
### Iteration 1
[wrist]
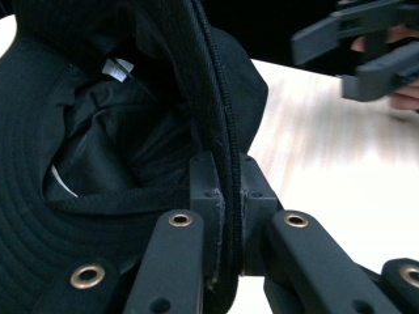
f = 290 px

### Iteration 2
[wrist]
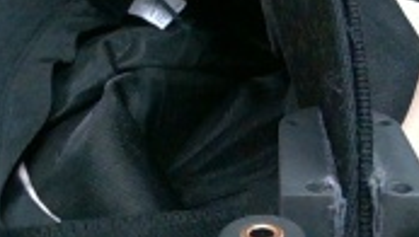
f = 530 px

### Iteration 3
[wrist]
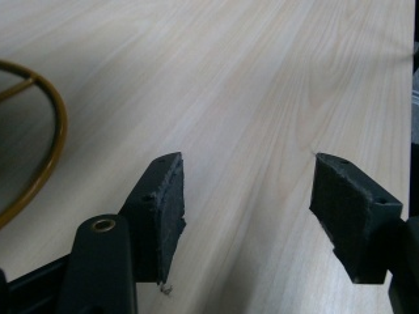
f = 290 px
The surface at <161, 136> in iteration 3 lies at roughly one hundred eighty-one millimetres from the camera.
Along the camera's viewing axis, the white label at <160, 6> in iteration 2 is two hundred seventy-nine millimetres out.
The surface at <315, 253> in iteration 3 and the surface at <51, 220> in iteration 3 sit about one hundred thirty-four millimetres from each other.
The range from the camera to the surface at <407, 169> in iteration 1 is two hundred fifty-five millimetres.
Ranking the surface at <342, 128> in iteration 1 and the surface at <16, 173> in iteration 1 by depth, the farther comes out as the surface at <342, 128> in iteration 1.
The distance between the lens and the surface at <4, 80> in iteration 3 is two hundred three millimetres.
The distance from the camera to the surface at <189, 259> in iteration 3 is one hundred thirty-eight millimetres.
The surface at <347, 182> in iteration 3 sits seventy-nine millimetres from the camera.
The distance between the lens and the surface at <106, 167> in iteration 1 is two hundred twenty-one millimetres.
